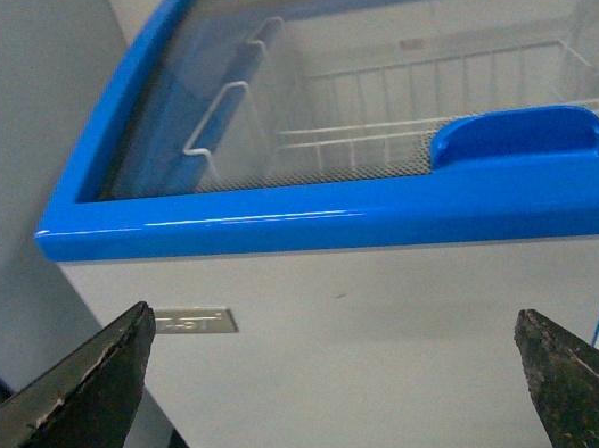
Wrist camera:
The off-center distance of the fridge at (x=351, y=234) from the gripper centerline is 19 mm to the right.
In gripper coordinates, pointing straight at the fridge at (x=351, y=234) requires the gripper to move down.
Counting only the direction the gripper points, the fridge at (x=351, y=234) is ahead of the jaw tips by 112 mm.
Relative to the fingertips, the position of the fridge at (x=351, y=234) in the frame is higher.
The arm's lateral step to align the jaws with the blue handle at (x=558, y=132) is 111 mm to the right.
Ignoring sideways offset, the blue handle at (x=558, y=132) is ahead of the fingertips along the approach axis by 121 mm.
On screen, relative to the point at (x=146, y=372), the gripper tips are higher.
